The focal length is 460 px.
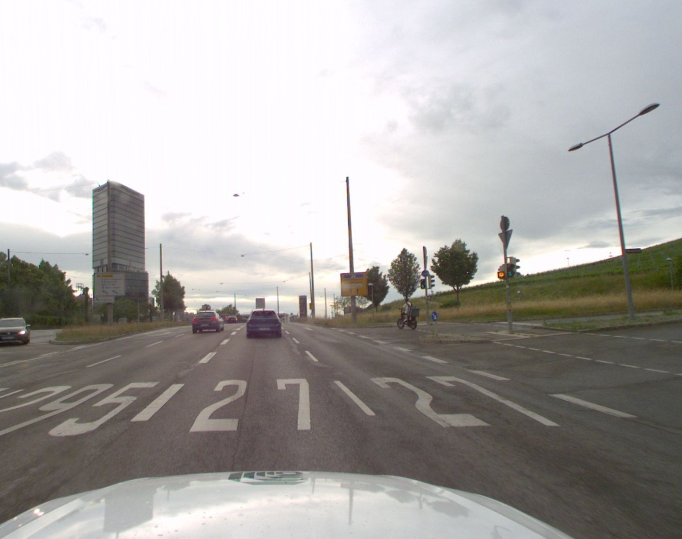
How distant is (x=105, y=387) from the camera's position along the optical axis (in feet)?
27.5

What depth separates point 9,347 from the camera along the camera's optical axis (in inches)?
809

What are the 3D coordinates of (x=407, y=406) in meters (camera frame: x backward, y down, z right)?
(-6.83, 1.98, 0.91)

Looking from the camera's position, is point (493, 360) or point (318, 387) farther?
point (493, 360)

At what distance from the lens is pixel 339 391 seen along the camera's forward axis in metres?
7.92

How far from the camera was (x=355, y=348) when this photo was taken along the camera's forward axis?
1591cm

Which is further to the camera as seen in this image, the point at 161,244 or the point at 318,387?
the point at 161,244

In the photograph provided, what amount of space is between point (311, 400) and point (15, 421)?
4419 millimetres

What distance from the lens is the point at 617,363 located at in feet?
38.1

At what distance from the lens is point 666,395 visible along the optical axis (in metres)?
7.98

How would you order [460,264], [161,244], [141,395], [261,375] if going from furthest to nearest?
[161,244] → [460,264] → [261,375] → [141,395]

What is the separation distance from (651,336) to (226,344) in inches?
569

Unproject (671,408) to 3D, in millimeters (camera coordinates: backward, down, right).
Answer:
(-7176, 1933, 4467)

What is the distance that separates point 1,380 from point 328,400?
27.3ft

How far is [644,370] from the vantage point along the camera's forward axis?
34.1 feet

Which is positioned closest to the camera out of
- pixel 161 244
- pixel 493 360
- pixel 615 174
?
pixel 493 360

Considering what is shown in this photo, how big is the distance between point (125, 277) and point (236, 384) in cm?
2813

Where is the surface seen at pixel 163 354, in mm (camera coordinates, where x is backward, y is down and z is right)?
(-14368, 2826, -6003)

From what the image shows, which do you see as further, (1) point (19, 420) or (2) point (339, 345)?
(2) point (339, 345)

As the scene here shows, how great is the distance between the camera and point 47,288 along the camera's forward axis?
230ft

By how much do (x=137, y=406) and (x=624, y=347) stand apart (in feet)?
43.2

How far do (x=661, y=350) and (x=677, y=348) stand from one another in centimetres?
34

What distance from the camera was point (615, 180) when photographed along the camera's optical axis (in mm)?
21946
